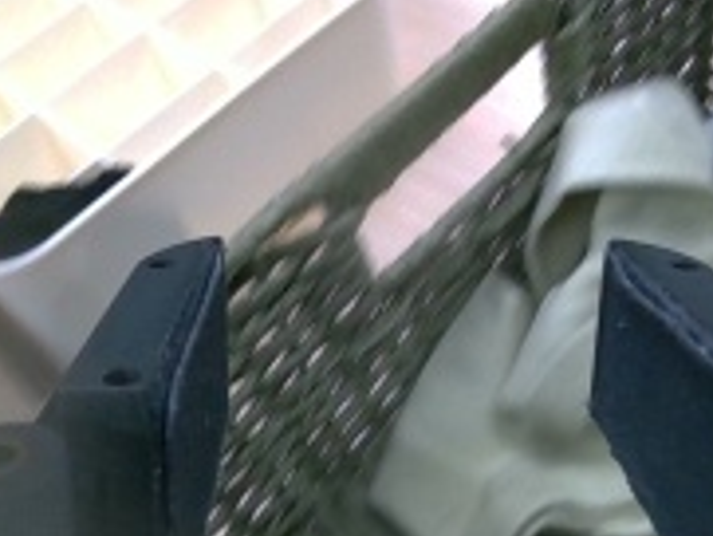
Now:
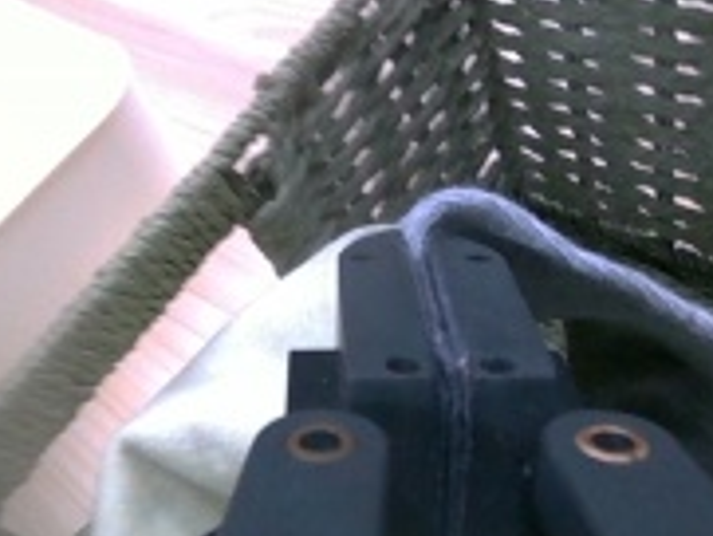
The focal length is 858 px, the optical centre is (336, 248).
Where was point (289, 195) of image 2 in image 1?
[577, 29]
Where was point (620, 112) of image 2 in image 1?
out of view
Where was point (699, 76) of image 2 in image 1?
out of view
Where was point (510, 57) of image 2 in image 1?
out of view
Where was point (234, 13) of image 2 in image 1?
out of view
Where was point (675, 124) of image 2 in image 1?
out of view
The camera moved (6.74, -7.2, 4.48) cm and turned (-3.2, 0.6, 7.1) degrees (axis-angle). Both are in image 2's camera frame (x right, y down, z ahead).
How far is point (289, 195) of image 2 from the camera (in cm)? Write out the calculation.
In image 1: (577, 29)
Lens distortion: small
With the camera's turn undone = (577, 29) rotated by (3.2, -0.6, -7.1) degrees = (539, -50)
Disparity in x = 539 - 289 = 250 px
Pixels from centre = 539 - 336 = 203 px
Depth = (focal length * move right - pixels from centre * move ahead) / disparity = (858 * 6.74 - 203 * 4.48) / 250 = (5782.92 - 909.44) / 250 = 4873.48 / 250 = 19.5 cm
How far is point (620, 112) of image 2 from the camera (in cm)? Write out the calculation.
In image 1: out of view, so can't triangulate
Estimated depth ~ 22.0 cm
